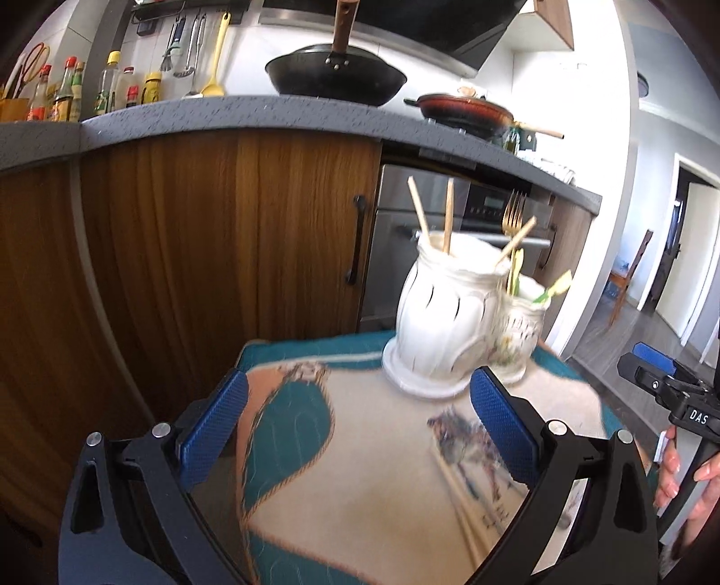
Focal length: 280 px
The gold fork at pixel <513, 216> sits 303 millimetres from the camera.
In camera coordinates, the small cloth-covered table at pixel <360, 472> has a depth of 189 millimetres.
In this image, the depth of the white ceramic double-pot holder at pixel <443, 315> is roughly 209 millimetres.
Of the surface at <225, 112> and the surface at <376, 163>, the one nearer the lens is the surface at <225, 112>.
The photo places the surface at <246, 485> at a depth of 164 millimetres.
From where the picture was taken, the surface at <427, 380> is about 251 millimetres away.
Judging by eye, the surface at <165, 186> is 282 millimetres from the camera.
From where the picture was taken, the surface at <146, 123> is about 210 millimetres away.
